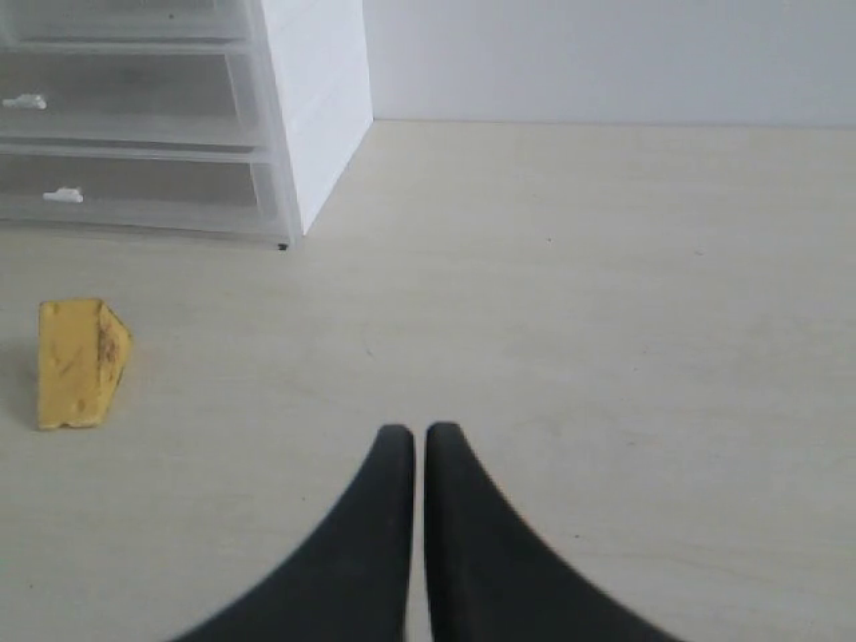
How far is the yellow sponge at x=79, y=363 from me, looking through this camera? ~36.6 centimetres
